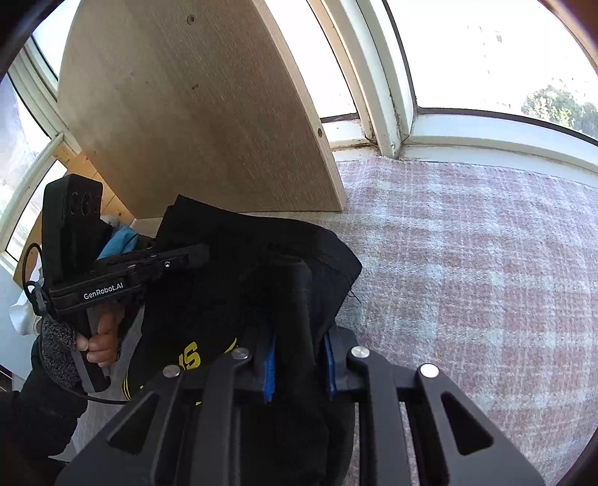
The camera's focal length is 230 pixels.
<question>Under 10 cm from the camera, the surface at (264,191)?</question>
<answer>no</answer>
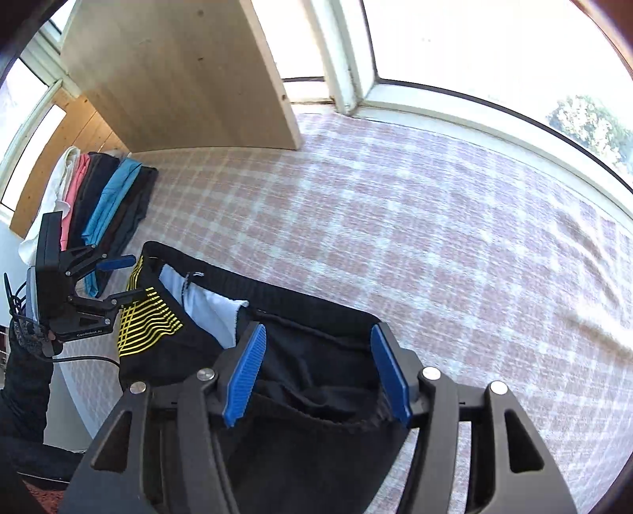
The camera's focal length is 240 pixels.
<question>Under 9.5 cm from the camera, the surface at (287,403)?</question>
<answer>no</answer>
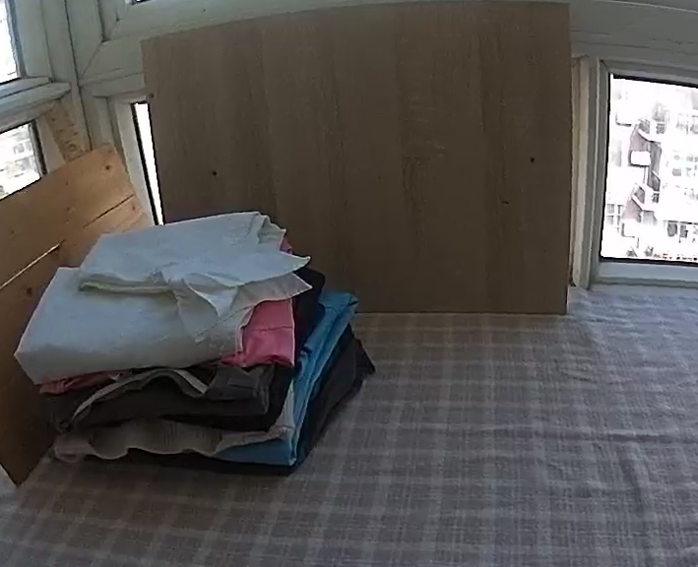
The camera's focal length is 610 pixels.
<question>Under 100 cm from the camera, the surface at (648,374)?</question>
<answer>yes</answer>
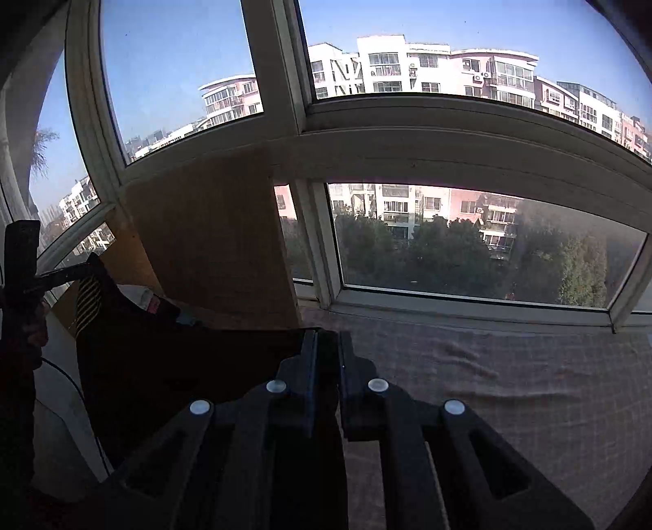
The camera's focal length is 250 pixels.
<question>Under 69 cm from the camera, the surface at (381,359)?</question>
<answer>yes</answer>
